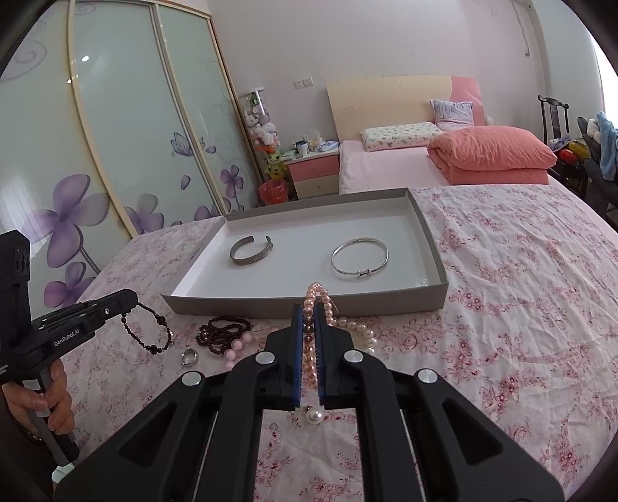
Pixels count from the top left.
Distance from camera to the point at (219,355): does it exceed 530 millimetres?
No.
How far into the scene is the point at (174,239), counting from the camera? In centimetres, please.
Depth: 49.4 centimetres.
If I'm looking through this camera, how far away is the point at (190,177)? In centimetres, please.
141.5 centimetres.
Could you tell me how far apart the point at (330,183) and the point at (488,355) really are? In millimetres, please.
Straight line: 1988 millimetres.
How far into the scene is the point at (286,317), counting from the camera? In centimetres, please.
23.2 centimetres, roughly.
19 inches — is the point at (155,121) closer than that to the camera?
No.
